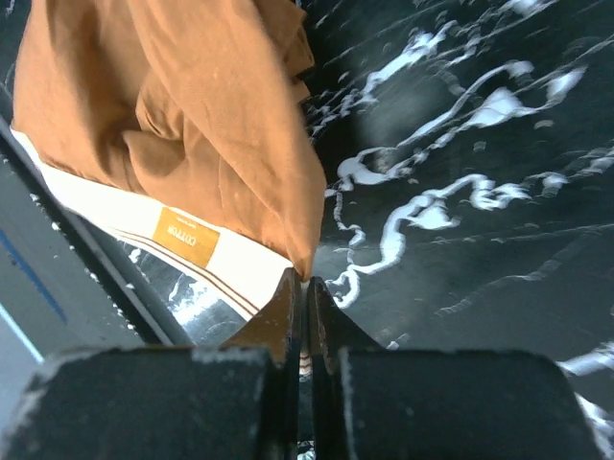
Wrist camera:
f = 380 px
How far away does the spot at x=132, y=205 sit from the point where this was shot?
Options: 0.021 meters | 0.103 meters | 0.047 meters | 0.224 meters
0.224 meters
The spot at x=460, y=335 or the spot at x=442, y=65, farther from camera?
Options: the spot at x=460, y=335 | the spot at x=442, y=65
the spot at x=460, y=335
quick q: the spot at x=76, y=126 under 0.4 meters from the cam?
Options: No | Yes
Yes
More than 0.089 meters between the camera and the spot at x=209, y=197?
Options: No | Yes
Yes
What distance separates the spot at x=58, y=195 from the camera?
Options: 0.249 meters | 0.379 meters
0.249 meters
